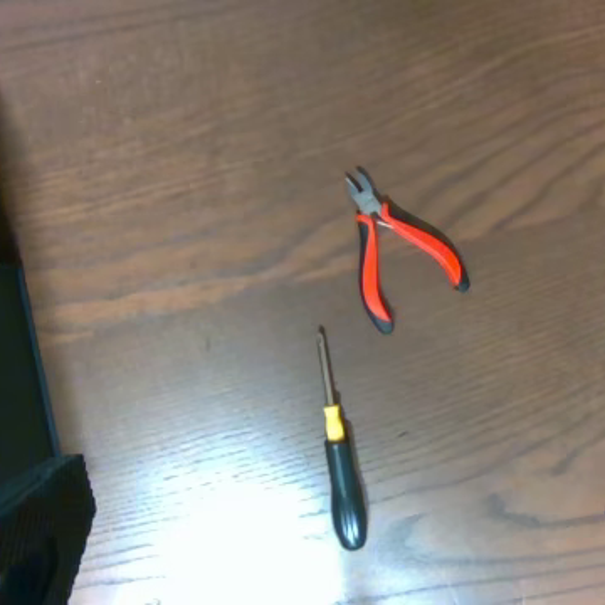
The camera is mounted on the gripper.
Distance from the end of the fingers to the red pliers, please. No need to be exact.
Approximately 287 millimeters.
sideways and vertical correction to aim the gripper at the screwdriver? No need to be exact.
Right by 0 millimeters and down by 206 millimeters.
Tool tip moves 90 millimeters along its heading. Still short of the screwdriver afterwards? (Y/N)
Y.
